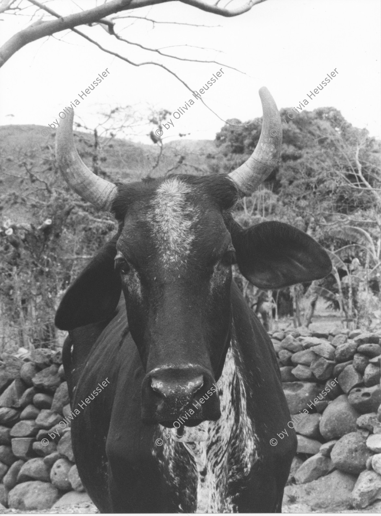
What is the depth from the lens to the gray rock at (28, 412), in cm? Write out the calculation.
Edges: (21, 412), (39, 412)
Physical span across the line of sight ≈ 24.4 cm
Span in pixels = 39 - 21 = 18 px
Focal length ≈ 570 px
Depth = focal length * physical span / span in pixels = 570 * 24.4 / 18 = 772.7 cm
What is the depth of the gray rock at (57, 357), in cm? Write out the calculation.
Edges: (58, 350), (58, 365)
Physical span across the line of sight ≈ 20.3 cm
Span in pixels = 365 - 350 = 15 px
Depth = focal length * physical span / span in pixels = 570 * 20.3 / 15 = 771.4 cm
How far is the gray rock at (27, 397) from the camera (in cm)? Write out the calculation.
Edges: (33, 387), (21, 408)
Physical span across the line of sight ≈ 33.0 cm
Span in pixels = sqrt((33 - 21)^2 + (408 - 387)^2) = 24 px
Depth = focal length * physical span / span in pixels = 570 * 33.0 / 24 = 783.8 cm
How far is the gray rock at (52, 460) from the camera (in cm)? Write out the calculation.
Edges: (45, 464), (58, 452)
Physical span across the line of sight ≈ 22.5 cm
Span in pixels = sqrt((58 - 45)^2 + (464 - 452)^2) = 18 px
Depth = focal length * physical span / span in pixels = 570 * 22.5 / 18 = 712.5 cm
